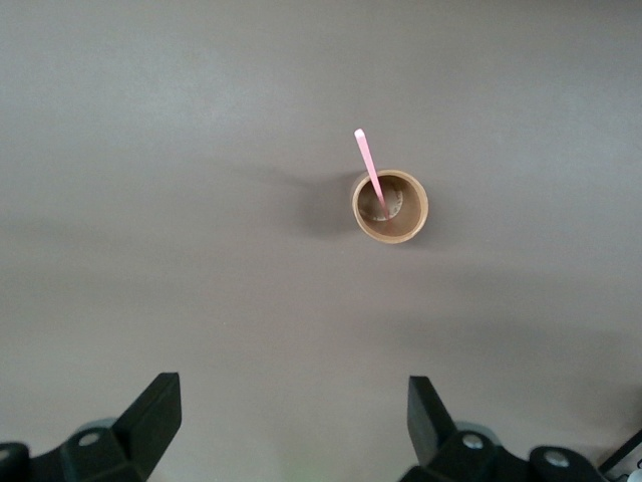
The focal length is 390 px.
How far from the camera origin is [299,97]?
0.521 m

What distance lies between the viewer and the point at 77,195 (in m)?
0.562

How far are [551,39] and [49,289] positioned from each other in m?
0.795

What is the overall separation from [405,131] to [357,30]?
143 mm

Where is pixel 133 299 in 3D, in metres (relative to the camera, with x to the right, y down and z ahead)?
(-0.290, 0.088, 0.592)

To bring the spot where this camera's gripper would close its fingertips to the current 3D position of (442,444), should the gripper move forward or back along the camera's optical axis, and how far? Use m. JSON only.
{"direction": "back", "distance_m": 0.055}

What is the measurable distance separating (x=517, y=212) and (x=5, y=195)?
0.740 m

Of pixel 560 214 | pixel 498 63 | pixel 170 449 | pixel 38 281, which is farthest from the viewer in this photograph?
pixel 170 449

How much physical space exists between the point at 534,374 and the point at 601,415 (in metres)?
0.129

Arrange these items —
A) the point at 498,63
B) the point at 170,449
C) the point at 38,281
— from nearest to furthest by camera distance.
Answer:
the point at 498,63
the point at 38,281
the point at 170,449

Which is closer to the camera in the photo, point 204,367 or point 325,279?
point 325,279

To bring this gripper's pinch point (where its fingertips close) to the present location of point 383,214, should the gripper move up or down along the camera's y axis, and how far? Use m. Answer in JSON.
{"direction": "up", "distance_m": 0.099}

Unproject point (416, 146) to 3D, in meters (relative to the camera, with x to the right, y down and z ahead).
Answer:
(0.127, -0.131, 0.528)

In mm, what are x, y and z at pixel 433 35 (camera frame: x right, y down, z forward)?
(143, -267, 498)

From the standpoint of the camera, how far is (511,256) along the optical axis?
554 millimetres

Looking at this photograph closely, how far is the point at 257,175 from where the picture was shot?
1.788 feet

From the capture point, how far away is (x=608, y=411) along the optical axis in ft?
1.959

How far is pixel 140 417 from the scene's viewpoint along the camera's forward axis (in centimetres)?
11.7

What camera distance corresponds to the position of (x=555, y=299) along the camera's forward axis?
564 mm

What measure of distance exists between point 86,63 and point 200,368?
46.8 cm

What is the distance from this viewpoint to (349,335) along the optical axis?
23.18 inches

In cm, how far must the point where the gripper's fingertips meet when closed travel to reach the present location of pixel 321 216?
40.2

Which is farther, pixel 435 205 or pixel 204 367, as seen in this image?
pixel 204 367

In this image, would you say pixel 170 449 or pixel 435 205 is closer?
pixel 435 205

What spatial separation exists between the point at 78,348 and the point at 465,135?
2.193 ft

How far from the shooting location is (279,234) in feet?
1.842

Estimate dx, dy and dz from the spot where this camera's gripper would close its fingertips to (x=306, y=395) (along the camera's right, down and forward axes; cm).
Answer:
(-1.6, 18.2, 44.9)
